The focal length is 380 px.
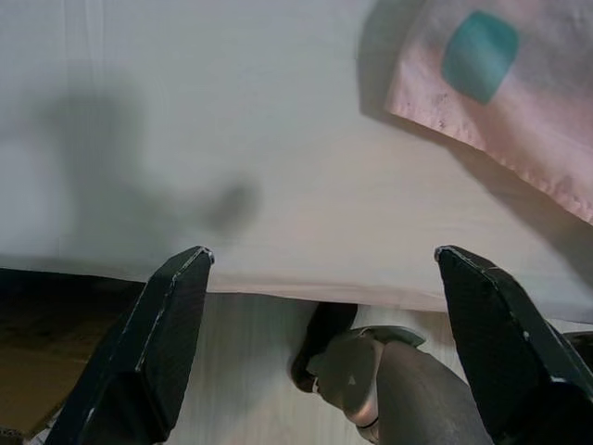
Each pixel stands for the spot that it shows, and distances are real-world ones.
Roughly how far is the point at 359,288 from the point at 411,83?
0.133m

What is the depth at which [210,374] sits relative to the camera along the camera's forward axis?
0.694m

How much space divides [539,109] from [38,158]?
315mm

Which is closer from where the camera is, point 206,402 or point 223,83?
point 223,83

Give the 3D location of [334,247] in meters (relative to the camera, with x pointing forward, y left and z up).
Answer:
(0.245, -0.023, -0.017)

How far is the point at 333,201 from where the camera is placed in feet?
0.795

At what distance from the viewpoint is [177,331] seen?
8.1 cm

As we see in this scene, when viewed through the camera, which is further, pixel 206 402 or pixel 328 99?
pixel 206 402

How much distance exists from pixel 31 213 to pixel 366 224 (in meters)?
0.231

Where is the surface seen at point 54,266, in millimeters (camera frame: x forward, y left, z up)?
(271, 177, -33)

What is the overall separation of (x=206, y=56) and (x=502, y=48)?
0.578ft

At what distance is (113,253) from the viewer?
262 millimetres

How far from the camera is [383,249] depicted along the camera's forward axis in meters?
0.242

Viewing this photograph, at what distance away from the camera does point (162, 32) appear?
246 millimetres

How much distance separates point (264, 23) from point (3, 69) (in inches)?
7.08

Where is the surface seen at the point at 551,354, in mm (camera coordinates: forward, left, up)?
(67, -45, -24)

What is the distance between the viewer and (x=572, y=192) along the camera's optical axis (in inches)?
8.59

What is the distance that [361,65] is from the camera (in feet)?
0.774

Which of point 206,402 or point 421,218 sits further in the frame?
point 206,402

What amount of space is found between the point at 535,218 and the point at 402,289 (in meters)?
0.093

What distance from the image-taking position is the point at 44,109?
0.253 metres
